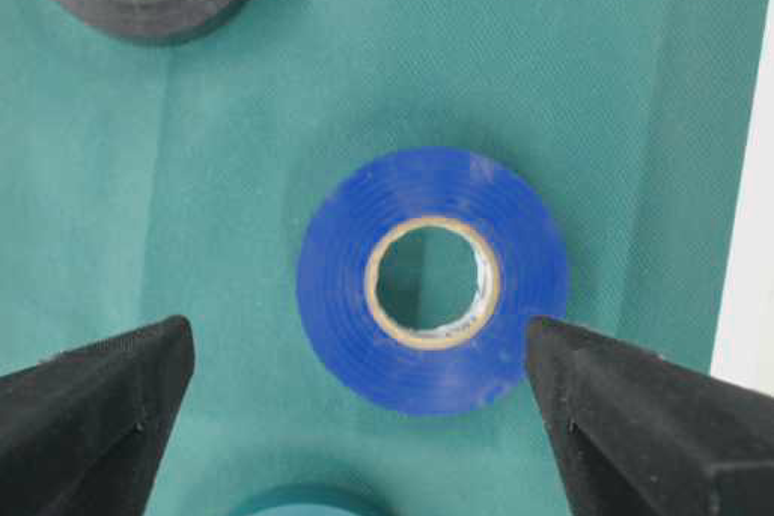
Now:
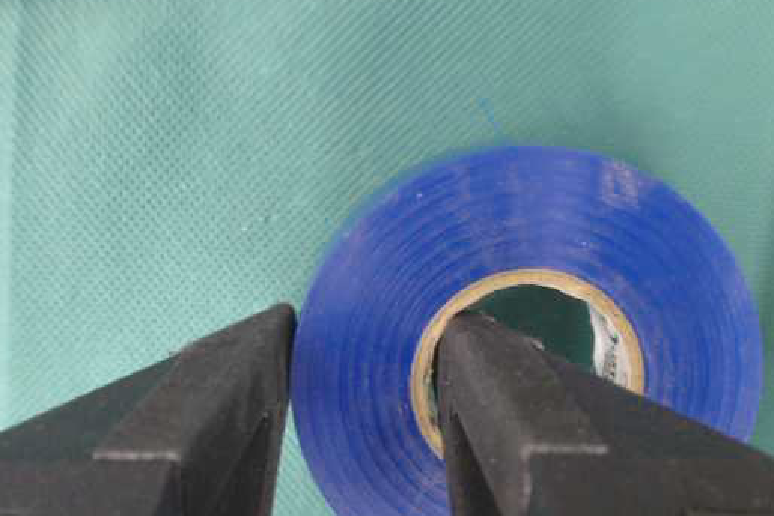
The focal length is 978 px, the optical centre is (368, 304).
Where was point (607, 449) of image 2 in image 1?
on the gripper
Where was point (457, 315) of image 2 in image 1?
moved
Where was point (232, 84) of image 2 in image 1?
[293, 129]
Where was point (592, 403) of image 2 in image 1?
on the gripper
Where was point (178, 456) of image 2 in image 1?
on the gripper
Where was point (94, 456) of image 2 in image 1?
on the gripper
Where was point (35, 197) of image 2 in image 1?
[166, 195]
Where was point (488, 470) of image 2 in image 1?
on the gripper
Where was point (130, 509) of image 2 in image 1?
on the gripper
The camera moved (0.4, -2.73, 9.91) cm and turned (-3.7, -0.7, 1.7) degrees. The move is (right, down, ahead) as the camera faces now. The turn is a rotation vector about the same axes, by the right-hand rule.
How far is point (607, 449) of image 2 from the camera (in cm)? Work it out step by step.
Same point in image 1: it moves with the camera, so can't triangulate
Depth by eye ≈ 9.2 cm
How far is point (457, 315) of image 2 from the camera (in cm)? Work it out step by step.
Same point in image 1: it moved, so can't triangulate
Depth by eye ≈ 14.6 cm
